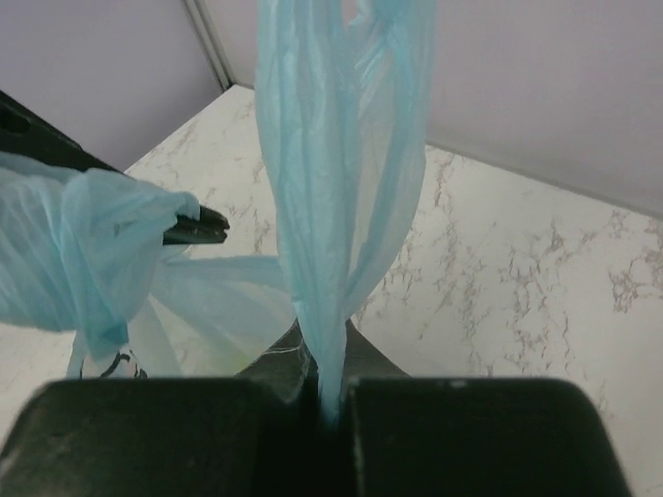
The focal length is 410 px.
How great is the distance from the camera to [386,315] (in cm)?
44.9

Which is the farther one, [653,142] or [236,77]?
[236,77]

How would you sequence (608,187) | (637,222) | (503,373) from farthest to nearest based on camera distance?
1. (608,187)
2. (637,222)
3. (503,373)

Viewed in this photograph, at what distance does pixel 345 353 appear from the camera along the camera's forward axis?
0.300ft

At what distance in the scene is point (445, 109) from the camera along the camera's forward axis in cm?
55.8

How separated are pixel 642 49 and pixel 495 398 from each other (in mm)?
480

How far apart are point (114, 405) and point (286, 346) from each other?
2.58 inches

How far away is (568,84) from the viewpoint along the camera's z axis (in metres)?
0.43

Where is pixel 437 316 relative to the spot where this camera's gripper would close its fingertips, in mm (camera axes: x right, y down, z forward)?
(118, 52, 288)

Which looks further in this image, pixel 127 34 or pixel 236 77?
pixel 236 77

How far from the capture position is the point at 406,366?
0.41 meters

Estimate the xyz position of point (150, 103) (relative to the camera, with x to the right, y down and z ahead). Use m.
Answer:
(-0.337, -0.276, 0.757)

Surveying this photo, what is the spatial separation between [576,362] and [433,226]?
21.5cm

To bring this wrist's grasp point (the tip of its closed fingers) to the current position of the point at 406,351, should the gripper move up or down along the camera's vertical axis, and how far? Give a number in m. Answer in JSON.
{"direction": "down", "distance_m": 0.085}

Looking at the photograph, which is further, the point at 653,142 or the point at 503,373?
the point at 653,142

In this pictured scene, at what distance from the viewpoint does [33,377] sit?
0.49 meters

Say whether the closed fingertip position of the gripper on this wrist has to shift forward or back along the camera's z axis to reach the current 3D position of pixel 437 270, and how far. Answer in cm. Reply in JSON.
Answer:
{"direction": "forward", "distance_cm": 32.1}

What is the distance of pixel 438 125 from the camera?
589mm

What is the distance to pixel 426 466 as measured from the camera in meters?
0.03

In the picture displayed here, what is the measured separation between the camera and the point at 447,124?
0.58 metres

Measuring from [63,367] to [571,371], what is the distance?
56.5 centimetres

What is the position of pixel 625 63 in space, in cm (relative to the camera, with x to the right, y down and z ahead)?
(28.6, -18.0, 38.7)

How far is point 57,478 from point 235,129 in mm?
741

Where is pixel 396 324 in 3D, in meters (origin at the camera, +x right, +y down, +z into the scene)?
(0.072, 0.082, 0.440)

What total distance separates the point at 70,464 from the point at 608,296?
0.49 meters

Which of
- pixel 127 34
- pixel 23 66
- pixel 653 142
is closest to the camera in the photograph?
pixel 653 142

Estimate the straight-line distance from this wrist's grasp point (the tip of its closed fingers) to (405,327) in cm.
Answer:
30.5
